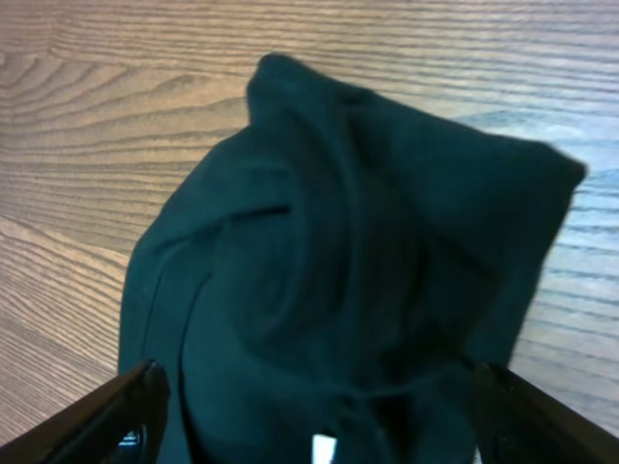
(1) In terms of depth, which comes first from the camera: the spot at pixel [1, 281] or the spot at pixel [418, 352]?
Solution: spot at pixel [418, 352]
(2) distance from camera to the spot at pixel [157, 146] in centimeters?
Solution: 26.2
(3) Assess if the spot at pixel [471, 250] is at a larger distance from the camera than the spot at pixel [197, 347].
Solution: No
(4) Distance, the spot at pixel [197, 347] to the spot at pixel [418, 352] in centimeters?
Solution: 11.0
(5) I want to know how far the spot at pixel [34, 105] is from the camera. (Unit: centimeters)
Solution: 31.0
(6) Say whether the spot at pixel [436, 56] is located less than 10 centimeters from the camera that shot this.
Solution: No
